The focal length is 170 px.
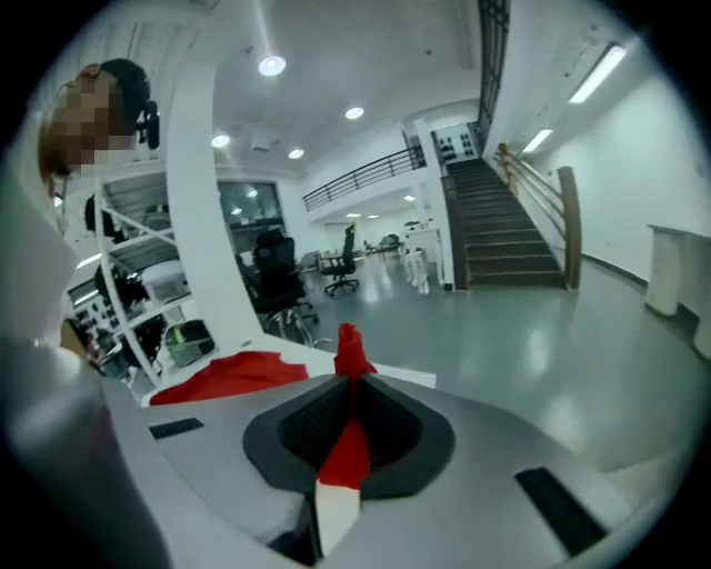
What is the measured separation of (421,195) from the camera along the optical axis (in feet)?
15.325

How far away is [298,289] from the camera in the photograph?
1.573 m

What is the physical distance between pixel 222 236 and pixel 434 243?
2.132 m

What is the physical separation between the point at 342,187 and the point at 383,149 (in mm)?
2003

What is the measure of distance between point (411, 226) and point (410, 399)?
17.157 ft

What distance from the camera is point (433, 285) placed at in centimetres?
222.8

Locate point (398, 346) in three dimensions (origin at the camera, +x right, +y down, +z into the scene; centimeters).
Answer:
(33.4, 44.2, 125.6)

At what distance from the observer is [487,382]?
2.384 feet

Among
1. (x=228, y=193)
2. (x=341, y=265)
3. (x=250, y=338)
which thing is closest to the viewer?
(x=250, y=338)

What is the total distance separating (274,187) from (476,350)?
8.094 metres

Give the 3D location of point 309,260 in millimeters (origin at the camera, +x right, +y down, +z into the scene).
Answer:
(-991, -626, 3509)

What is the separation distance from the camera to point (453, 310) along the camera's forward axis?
1.506m

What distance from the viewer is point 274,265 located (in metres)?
1.687

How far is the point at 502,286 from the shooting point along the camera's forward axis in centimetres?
159.7

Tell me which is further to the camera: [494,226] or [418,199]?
[418,199]

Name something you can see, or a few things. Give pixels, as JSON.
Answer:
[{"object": "red cuff", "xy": [350, 356]}]

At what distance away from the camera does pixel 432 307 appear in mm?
1685

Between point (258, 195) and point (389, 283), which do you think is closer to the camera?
point (389, 283)
